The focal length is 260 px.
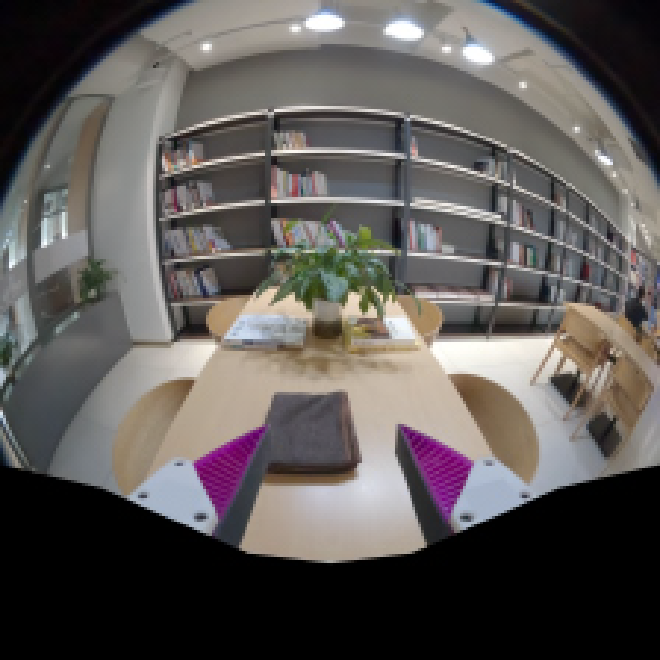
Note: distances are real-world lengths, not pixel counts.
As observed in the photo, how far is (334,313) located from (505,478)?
75.6 cm

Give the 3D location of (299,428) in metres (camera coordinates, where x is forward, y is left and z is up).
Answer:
(0.454, 0.059, -0.185)

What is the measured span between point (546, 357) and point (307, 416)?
2109 millimetres

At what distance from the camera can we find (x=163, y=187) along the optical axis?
170.7cm

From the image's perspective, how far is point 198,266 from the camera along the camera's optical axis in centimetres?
226.2

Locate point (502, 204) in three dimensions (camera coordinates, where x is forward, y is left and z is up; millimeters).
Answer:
(1851, -1662, 1204)

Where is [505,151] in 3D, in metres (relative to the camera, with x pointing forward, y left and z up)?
(1.616, -1.763, 1.791)

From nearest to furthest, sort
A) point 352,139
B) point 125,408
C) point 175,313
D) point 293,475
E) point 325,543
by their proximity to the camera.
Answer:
point 325,543 < point 293,475 < point 125,408 < point 352,139 < point 175,313

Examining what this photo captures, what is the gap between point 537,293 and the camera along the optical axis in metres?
2.45

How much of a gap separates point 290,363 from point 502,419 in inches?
24.71

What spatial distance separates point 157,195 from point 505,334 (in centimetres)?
380.3

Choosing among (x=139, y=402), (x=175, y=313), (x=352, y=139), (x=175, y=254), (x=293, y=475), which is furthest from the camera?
(x=175, y=313)

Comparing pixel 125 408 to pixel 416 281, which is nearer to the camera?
pixel 125 408

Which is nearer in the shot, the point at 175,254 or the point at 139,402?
the point at 139,402

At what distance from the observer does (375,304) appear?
75.1cm

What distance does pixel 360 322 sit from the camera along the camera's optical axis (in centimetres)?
86.4

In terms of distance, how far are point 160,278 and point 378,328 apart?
2142mm

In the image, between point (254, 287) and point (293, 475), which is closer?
point (293, 475)

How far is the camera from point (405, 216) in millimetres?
1863

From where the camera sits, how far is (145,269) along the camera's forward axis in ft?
6.15

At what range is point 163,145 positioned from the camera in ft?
4.72

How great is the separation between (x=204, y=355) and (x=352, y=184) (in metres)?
1.99

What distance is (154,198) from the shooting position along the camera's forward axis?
1.66 metres
